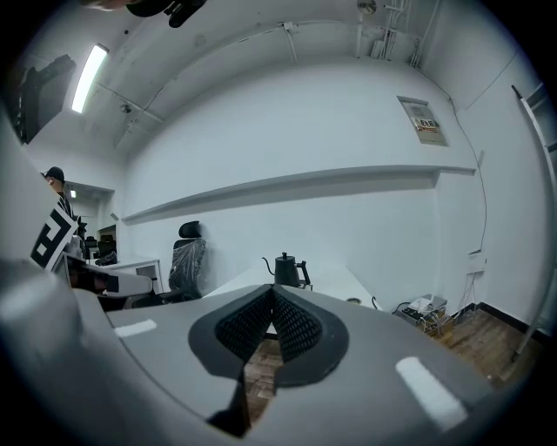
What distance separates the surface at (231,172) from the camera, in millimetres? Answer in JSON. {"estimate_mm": 1012}
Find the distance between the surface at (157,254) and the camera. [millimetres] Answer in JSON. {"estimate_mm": 1467}
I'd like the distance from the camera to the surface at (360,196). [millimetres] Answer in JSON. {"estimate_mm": 909}
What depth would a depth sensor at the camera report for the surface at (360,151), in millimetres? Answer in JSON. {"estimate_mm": 771}
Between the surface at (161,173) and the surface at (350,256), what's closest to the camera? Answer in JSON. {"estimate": "surface at (350,256)"}
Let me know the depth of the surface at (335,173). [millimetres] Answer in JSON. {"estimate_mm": 904}
